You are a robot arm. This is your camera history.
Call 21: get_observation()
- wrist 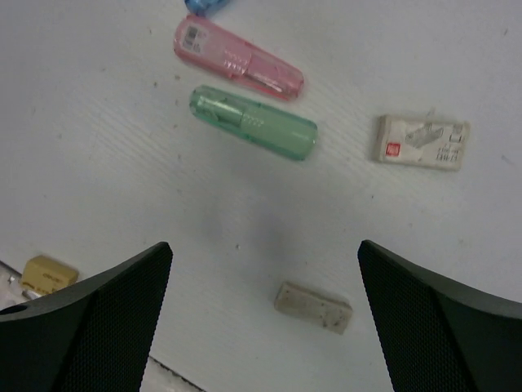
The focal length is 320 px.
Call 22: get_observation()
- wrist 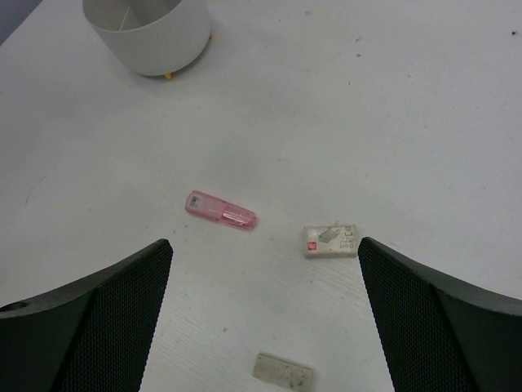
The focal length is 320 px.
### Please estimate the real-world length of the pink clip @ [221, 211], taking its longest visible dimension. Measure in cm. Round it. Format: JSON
{"result_cm": 9}

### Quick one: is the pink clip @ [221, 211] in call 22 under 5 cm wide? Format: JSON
{"result": true}

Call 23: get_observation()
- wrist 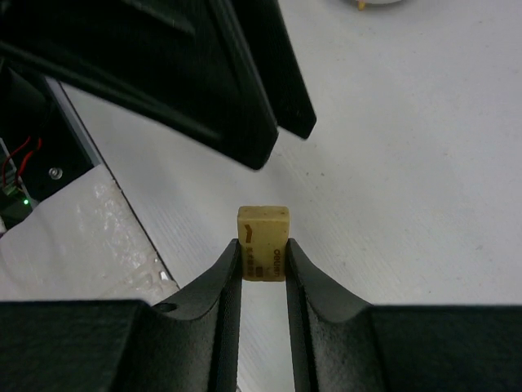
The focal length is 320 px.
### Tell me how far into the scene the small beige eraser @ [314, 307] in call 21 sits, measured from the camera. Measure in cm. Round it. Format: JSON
{"result_cm": 23}

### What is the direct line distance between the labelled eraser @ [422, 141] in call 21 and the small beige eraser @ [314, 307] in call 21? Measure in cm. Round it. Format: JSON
{"result_cm": 13}

